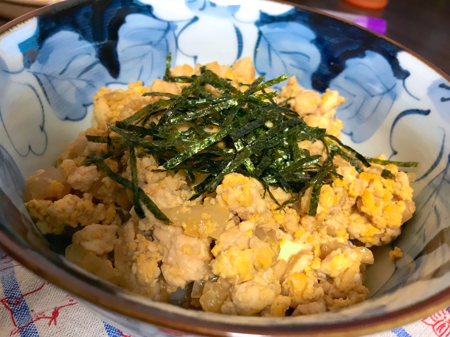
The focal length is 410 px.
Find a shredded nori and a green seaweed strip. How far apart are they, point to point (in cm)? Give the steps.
Shredded nori: pixel (239, 133), depth ≈ 13.2 cm
Green seaweed strip: pixel (128, 186), depth ≈ 12.1 cm
Difference across the image ≈ 3.7 cm
Depth difference = 13.2 − 12.1 = 1.1 cm
Distance = √(difference across the image² + depth difference²) = √(3.7² + 1.1²) = 3.9 cm
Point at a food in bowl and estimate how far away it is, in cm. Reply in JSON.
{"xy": [221, 194], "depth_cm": 11.7}
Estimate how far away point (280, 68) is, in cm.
17.7
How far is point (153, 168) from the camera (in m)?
0.126
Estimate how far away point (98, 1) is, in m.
0.152
